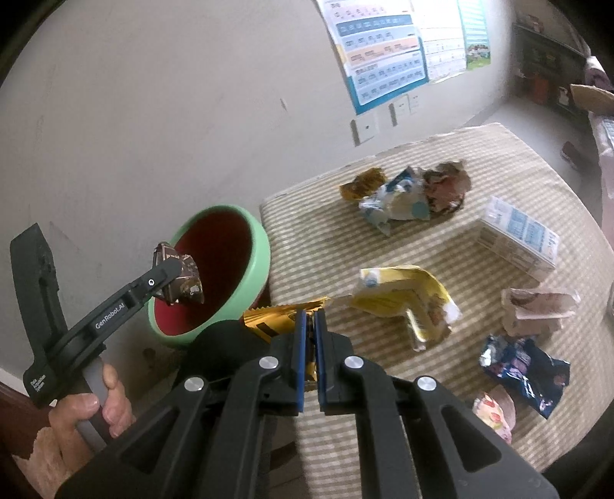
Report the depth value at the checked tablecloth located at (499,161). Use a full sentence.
The depth of the checked tablecloth located at (499,161) is 27.5 cm.
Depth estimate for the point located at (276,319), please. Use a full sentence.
The estimated depth of the point located at (276,319) from the camera is 12.3 cm.
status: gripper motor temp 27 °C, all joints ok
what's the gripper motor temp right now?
The gripper motor is at 27 °C.
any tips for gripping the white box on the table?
Grip opposite sides, squeeze lightly.
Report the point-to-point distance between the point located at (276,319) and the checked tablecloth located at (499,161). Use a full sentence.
A string stretched from the point located at (276,319) to the checked tablecloth located at (499,161) would measure 42.4 cm.
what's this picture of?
A wrist or hand-held gripper camera view of a table scattered with crumpled wrappers, with a second gripper off to the left.
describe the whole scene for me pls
Crumpled wrappers and a small white box are spread over a checked cloth on a table against a pale wall with a calendar on it. On the left, a hand holds a black gripper with a brown wrapper at its tip, in front of a round container with a green rim and red inside. Black gripper parts fill the bottom of the view.
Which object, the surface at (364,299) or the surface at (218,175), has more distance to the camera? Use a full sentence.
In terms of distance to the camera, between the surface at (364,299) and the surface at (218,175) the larger belongs to the surface at (218,175).
